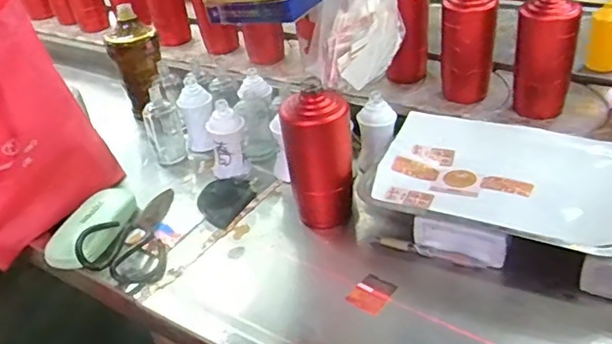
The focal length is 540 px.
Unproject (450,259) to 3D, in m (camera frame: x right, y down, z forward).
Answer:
(0.172, 0.104, 0.646)

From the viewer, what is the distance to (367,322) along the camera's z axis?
588mm

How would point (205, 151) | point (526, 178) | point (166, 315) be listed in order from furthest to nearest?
point (205, 151)
point (526, 178)
point (166, 315)

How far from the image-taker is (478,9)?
816 mm

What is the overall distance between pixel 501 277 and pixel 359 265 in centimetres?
16.3

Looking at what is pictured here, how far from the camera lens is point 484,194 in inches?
26.14

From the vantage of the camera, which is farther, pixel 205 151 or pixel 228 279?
pixel 205 151

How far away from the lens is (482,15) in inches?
32.14

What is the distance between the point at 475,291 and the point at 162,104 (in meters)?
0.53

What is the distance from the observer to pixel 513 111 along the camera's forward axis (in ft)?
2.86

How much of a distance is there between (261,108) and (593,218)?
1.676 ft

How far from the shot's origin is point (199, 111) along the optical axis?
35.01 inches

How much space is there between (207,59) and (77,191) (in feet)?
1.69

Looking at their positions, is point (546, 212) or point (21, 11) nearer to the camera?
point (546, 212)

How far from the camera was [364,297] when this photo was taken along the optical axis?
613 mm

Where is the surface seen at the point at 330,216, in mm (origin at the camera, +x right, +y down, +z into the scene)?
(33, 59, 720)

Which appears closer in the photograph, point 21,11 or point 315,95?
point 315,95

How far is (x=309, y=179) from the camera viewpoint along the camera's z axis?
698 mm

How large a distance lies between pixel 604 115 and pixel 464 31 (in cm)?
25.3

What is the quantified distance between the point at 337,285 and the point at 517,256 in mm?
204

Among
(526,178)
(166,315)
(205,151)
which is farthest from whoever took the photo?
(205,151)

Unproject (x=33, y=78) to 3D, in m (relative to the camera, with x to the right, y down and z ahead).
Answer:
(-0.357, -0.122, 0.717)

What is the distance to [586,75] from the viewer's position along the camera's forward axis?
3.014ft
